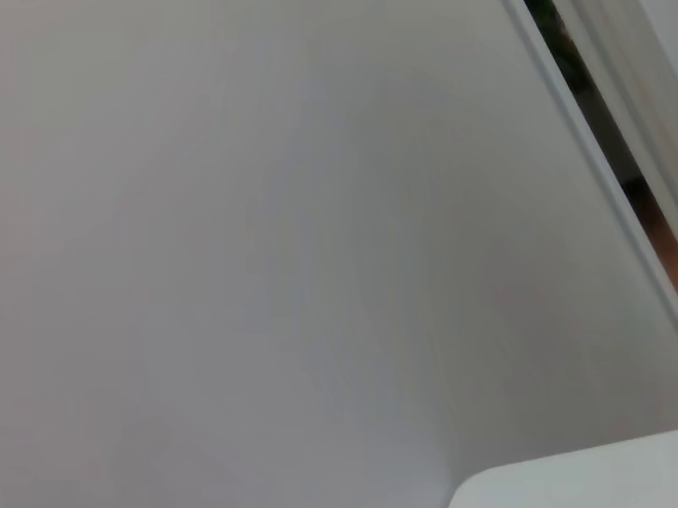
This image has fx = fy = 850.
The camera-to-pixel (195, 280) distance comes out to 0.543 m.
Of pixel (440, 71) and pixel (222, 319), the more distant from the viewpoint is pixel (440, 71).
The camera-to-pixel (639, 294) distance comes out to 1.264 m.
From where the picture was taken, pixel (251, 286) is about 0.586 m away.
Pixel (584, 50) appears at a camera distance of 2.082 m.
